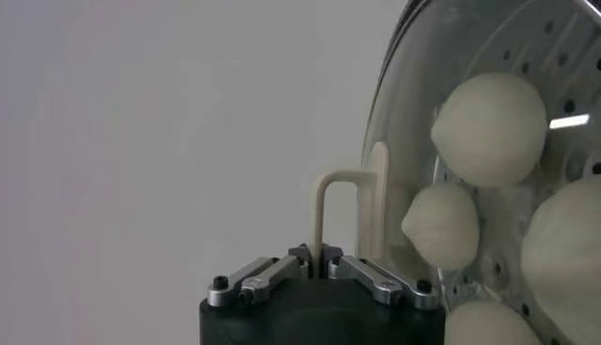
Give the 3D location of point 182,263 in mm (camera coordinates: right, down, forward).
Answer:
(-202, 148, 529)

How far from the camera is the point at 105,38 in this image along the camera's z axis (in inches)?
19.96

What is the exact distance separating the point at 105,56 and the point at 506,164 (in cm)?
58.2

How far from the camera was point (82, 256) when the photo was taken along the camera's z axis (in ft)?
1.678

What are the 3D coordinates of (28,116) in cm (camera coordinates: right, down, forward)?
(-44.0, -9.9, 49.7)

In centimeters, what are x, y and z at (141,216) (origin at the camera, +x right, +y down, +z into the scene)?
(-27.0, 6.5, 52.3)

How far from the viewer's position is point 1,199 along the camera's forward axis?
1.619ft

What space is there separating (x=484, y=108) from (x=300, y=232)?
0.369 m

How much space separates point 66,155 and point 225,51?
1.027ft

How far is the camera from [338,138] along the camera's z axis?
51.5 cm

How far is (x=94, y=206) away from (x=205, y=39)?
33.3cm

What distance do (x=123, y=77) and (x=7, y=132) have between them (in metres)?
0.201

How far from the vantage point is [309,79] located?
0.514 meters

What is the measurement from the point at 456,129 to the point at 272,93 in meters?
0.354

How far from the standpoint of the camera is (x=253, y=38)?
1.687ft

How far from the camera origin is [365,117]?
1.696 feet

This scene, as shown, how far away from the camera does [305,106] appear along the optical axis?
1.686ft

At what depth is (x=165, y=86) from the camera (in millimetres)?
513
